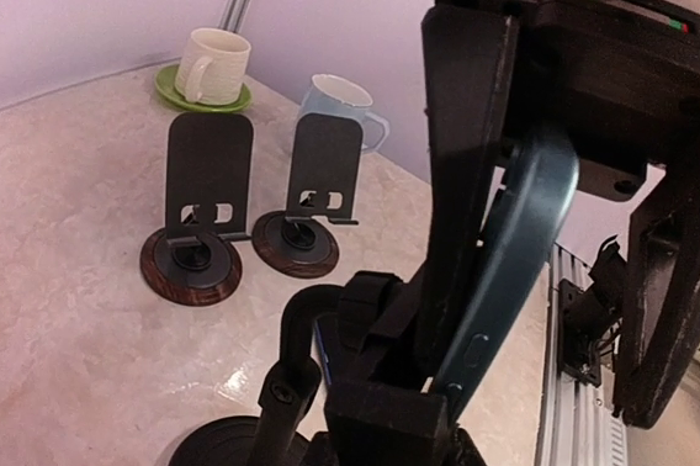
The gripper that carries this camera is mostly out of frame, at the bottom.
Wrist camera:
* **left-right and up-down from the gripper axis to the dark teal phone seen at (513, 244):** right 0.9 in / up 2.0 in
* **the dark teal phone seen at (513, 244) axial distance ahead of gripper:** 0.2 in
